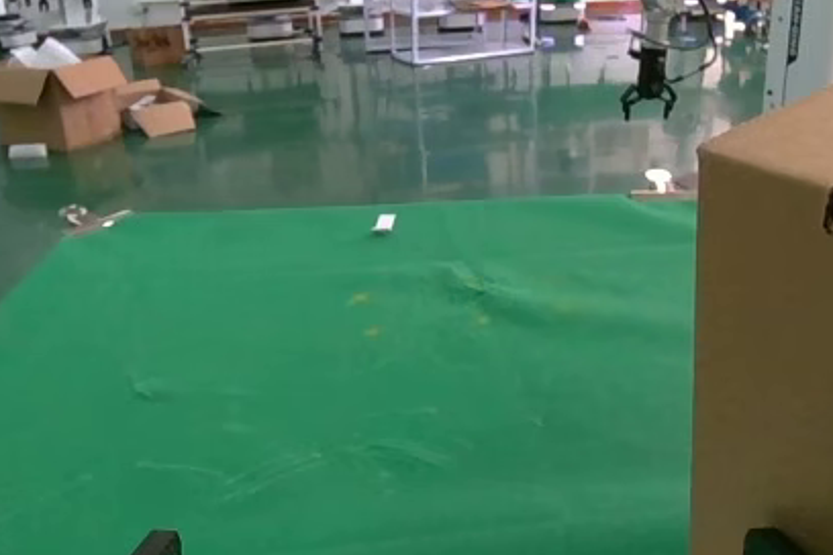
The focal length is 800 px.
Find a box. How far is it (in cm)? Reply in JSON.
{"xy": [62, 109], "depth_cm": 370.9}
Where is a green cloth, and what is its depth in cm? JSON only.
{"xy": [411, 439], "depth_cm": 54.5}
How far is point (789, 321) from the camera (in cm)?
19.3
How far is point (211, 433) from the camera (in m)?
0.567
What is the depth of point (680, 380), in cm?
58.9
